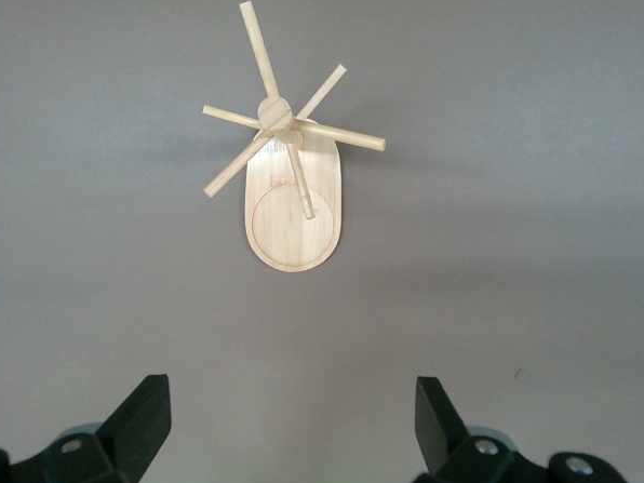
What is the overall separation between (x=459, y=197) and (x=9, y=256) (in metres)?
0.671

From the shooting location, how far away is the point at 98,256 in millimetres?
616

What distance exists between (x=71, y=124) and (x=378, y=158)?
0.436 metres

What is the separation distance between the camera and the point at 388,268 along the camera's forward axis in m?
0.627

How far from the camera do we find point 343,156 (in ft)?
1.964

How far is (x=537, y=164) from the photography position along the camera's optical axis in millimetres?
606

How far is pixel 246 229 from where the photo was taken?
60.1 centimetres

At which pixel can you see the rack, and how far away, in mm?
[291,196], 596 mm

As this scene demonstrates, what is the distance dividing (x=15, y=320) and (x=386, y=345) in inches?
22.40

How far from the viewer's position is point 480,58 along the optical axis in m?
0.580

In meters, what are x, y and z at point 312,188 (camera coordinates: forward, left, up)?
(0.593, 0.013, 0.075)

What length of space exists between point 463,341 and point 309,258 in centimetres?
27.3

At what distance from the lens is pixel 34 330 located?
2.076 feet

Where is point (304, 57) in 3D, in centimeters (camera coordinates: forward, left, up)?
(57.5, 2.4, 25.2)

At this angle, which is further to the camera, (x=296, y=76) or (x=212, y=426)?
(x=212, y=426)

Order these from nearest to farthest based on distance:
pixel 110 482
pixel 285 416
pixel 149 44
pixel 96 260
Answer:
pixel 110 482 → pixel 149 44 → pixel 96 260 → pixel 285 416

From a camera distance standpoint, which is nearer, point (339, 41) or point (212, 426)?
point (339, 41)

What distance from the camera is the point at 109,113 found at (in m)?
0.582
